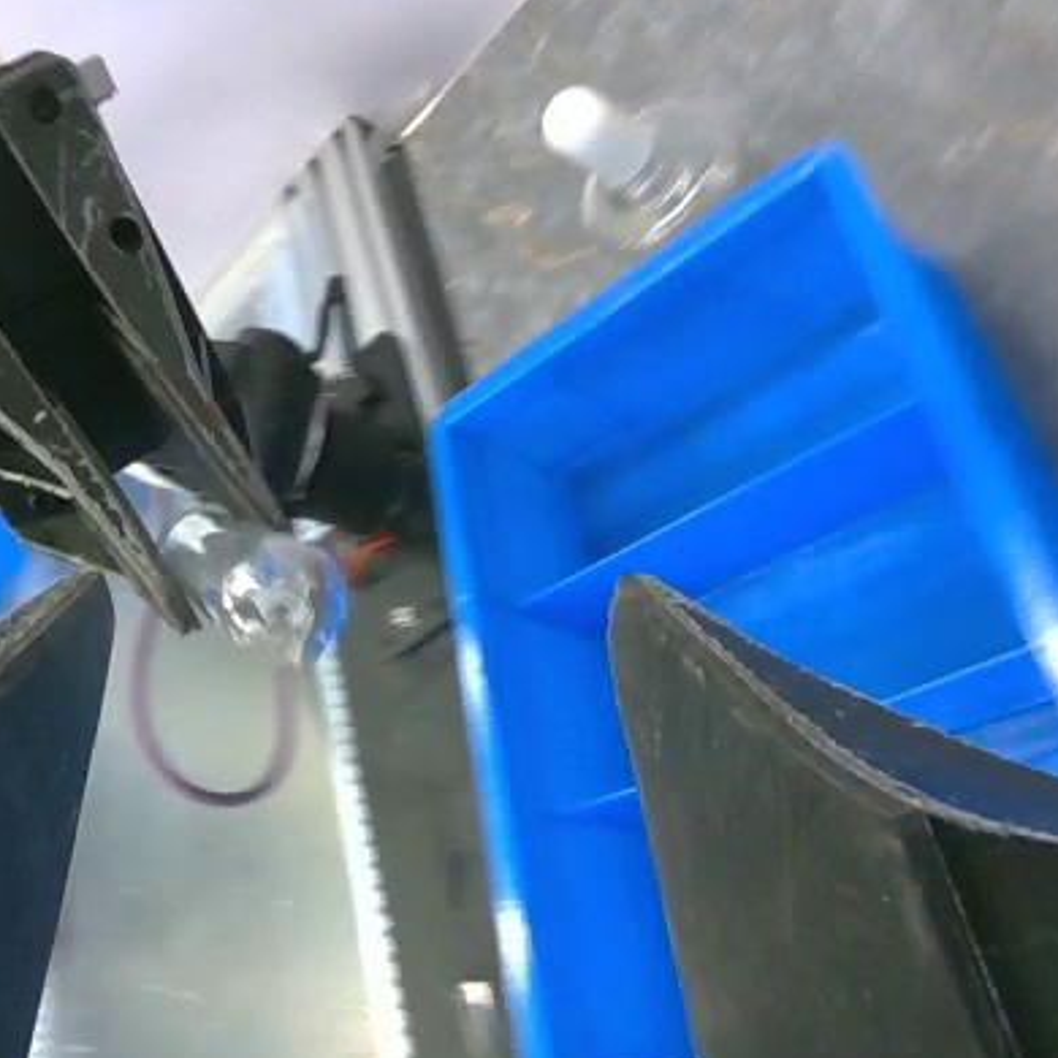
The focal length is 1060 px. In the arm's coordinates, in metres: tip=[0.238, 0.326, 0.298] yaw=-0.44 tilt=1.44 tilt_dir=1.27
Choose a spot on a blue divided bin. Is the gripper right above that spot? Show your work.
Blue divided bin: pixel (774, 424)
Going straight down, the gripper lands at: (1026, 831)
Error right in the picture ≈ -0.048 m
Error up in the picture ≈ 0.162 m
Picture right, in the arm's axes = (cos(yaw), sin(yaw)) = (cos(-0.44), sin(-0.44)) = (0.905, -0.426)
Picture up, in the arm's axes = (-sin(yaw), cos(yaw)) = (0.426, 0.905)
Move = error right × picture right + error up × picture up = -0.048 × (0.905, -0.426) + 0.162 × (0.426, 0.905) = (0.026, 0.167) m
New position = tip + move = (0.238, 0.326) + (0.026, 0.167) = (0.264, 0.493) m
Distance to move = √(0.026² + 0.167²) = 0.169 m
Lined up (within 0.02 m)? 0.169 ≥ 0.02, so no
